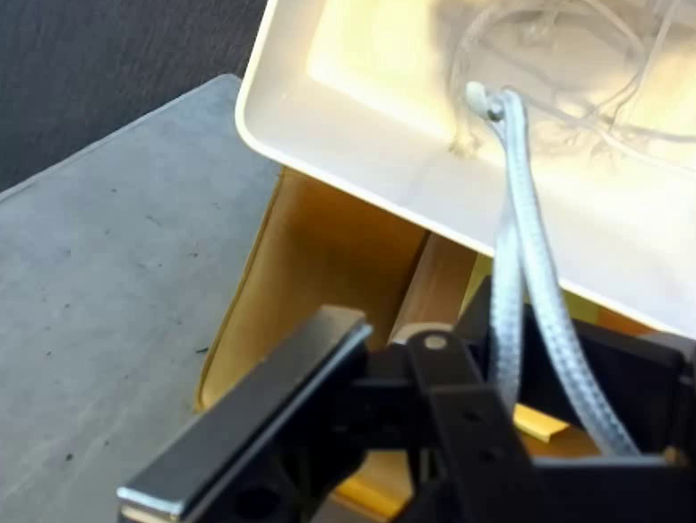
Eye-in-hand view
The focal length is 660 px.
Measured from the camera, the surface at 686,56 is 51.1 cm away.
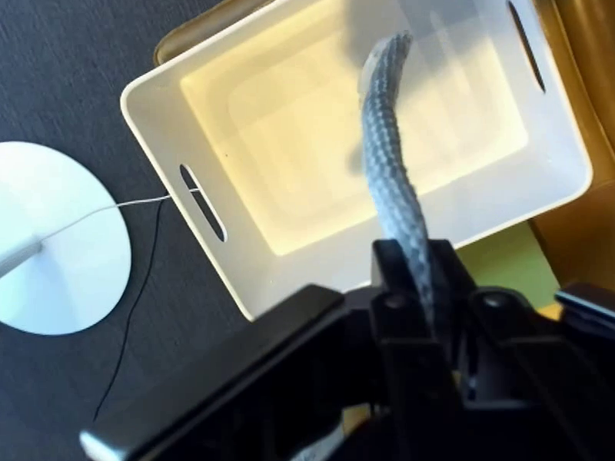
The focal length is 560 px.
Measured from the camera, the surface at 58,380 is 175.3 cm away.
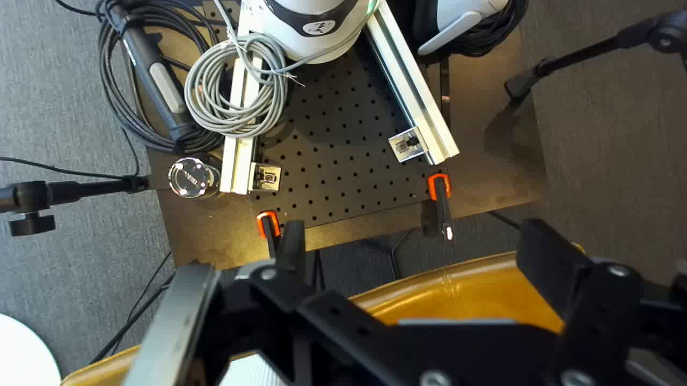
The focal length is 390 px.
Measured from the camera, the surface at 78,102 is 130.2 cm away.
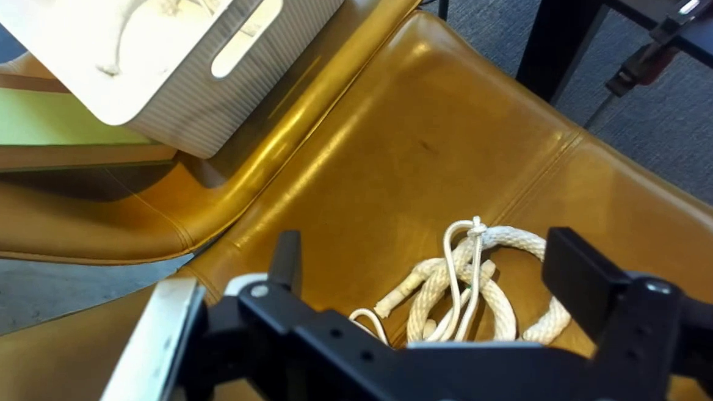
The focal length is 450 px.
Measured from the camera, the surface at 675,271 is 42.1 cm away.
